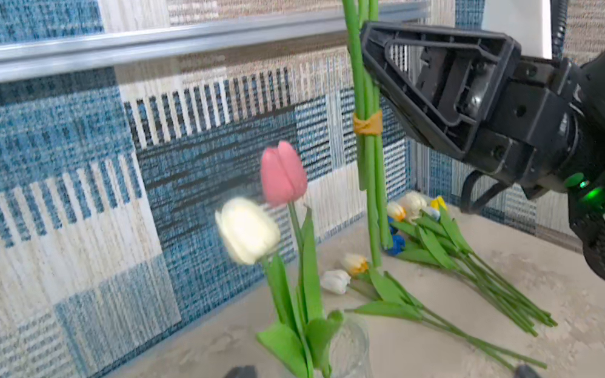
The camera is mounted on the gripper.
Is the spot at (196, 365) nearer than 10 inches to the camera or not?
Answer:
nope
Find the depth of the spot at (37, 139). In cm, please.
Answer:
51.4 centimeters
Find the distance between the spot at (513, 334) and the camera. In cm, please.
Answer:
52.6 centimeters
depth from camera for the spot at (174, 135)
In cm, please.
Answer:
60.1 centimeters
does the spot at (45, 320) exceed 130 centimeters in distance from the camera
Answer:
nope
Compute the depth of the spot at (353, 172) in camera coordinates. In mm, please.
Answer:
832 millimeters
